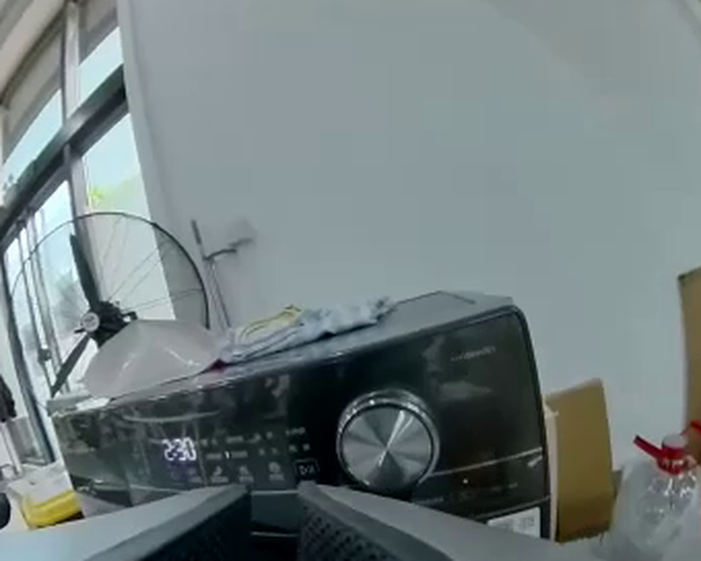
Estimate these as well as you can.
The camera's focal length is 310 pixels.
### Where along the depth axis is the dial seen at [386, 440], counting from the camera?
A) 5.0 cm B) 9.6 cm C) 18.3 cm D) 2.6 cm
C

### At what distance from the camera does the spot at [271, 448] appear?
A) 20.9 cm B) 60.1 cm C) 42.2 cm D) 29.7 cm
A

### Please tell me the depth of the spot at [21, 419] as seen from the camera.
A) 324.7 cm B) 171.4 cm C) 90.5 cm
B

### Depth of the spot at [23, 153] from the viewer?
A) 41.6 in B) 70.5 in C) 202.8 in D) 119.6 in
B

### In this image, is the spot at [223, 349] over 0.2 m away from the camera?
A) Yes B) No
A

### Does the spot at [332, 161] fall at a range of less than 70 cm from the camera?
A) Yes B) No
B

